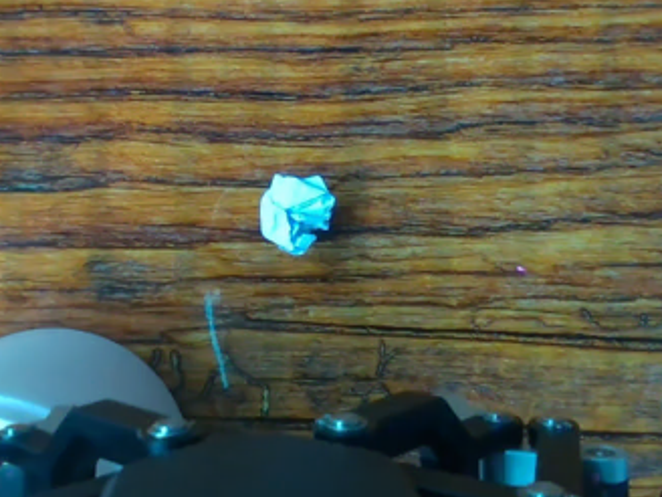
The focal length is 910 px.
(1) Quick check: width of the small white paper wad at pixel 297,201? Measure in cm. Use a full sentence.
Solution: Measured across, the small white paper wad at pixel 297,201 comes to 3.1cm.
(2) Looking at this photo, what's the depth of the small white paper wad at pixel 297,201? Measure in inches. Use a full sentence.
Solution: In camera coordinates, the small white paper wad at pixel 297,201 has a depth of 15.7in.
